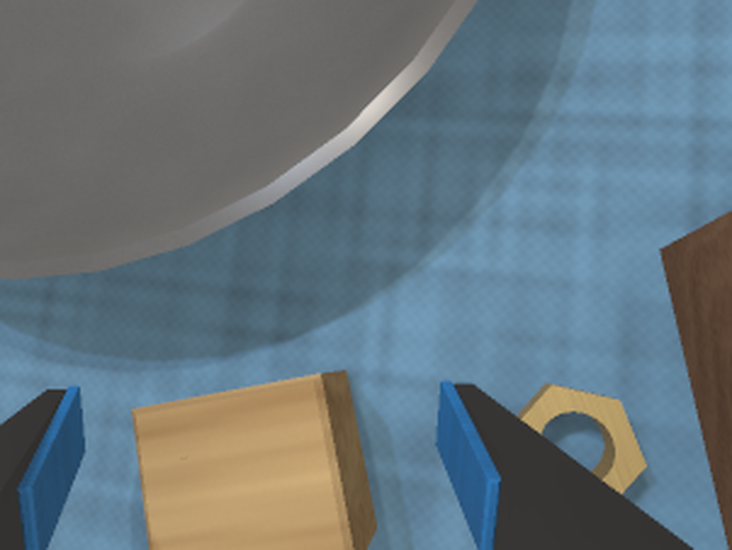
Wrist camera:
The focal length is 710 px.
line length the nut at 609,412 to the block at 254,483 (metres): 0.061
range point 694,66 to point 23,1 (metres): 0.151
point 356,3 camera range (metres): 0.141
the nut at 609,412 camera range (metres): 0.129
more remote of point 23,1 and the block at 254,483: point 23,1
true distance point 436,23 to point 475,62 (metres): 0.037
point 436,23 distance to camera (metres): 0.113
